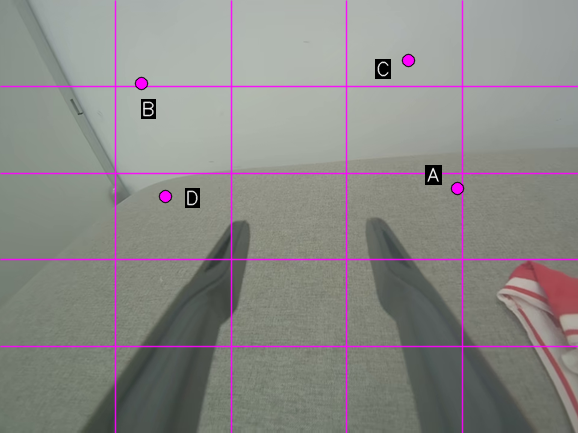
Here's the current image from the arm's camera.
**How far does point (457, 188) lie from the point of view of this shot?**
12.5 inches or so.

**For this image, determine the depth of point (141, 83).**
About 26.9 inches.

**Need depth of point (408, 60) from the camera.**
Maybe 20.6 inches.

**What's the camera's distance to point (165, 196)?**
Around 18.4 inches.

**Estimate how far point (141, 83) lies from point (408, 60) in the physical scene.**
~22.7 inches

